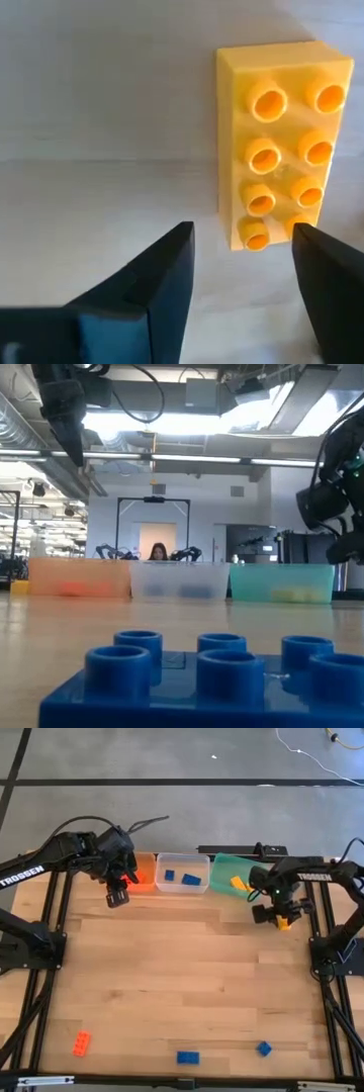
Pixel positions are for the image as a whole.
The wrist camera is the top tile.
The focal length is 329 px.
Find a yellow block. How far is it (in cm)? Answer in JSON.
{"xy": [283, 131], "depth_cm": 9.4}
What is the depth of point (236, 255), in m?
0.152
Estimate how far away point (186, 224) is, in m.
0.101
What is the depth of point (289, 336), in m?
0.211
